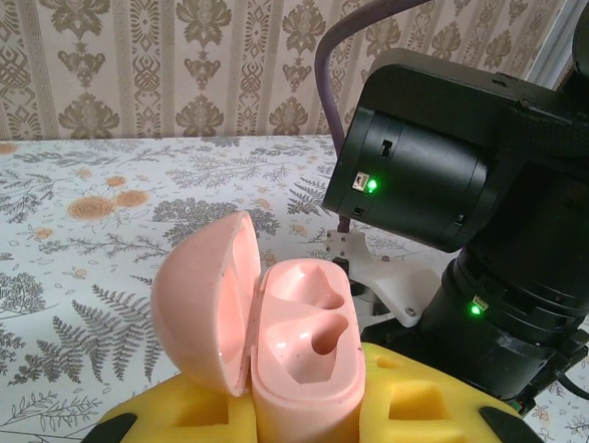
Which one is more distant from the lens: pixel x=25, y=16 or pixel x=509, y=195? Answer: Pixel x=25, y=16.
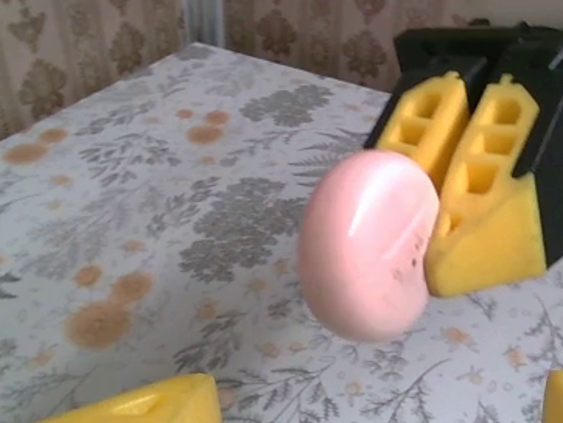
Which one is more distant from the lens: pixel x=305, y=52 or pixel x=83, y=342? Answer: Pixel x=305, y=52.
